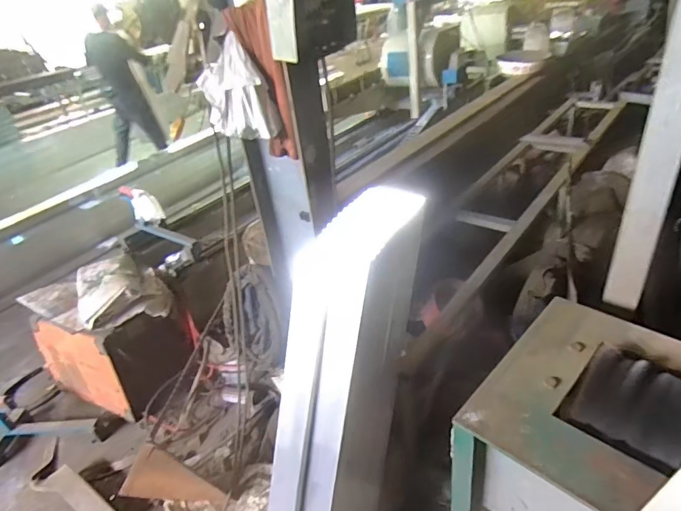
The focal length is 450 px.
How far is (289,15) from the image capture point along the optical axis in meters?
0.903

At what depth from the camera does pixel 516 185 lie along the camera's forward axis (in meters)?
2.268

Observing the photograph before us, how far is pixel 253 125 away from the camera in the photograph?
111.0 cm

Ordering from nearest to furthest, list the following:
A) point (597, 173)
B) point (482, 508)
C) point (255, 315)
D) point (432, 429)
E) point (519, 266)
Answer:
point (482, 508) → point (432, 429) → point (255, 315) → point (519, 266) → point (597, 173)

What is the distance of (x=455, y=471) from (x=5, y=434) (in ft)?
5.608

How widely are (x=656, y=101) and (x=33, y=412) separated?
235.2 centimetres

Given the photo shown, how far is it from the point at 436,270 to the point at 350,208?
85.7 cm

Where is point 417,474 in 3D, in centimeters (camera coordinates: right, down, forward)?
(23.5, 66.7, 135.9)

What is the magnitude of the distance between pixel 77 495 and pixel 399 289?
138.2cm

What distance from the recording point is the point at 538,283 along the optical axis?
167.6 cm

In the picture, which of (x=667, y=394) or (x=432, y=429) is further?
(x=432, y=429)

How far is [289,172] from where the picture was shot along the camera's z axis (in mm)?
1309

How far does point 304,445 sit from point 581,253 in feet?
5.197

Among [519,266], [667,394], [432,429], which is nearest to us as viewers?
[667,394]

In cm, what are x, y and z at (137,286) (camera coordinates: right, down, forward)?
(-72.2, 11.0, 158.8)

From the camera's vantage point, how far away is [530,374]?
930 millimetres

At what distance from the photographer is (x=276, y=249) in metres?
1.468

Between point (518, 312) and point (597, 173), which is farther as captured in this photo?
point (597, 173)

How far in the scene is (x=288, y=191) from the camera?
4.425 feet

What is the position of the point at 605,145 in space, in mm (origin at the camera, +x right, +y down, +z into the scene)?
(1470, -612, 2472)

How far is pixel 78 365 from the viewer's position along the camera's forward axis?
5.597 feet

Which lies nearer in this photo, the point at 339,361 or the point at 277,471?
the point at 339,361

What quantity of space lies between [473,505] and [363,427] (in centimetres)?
29.7
